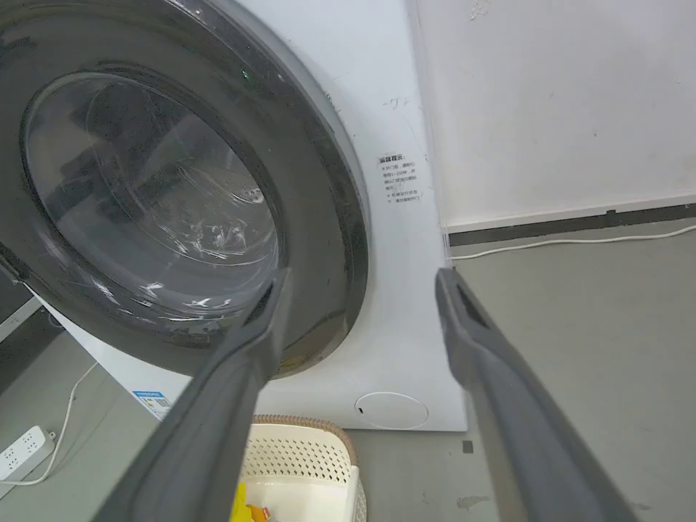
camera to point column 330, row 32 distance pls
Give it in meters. Around 0.25m.
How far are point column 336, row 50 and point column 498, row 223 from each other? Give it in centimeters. That's roughly 75cm.
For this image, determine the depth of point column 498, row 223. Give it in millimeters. That's 897mm.
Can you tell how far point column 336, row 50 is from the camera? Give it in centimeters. About 26cm.
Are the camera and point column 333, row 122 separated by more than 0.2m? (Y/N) Y
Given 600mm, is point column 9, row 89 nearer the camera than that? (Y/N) Y
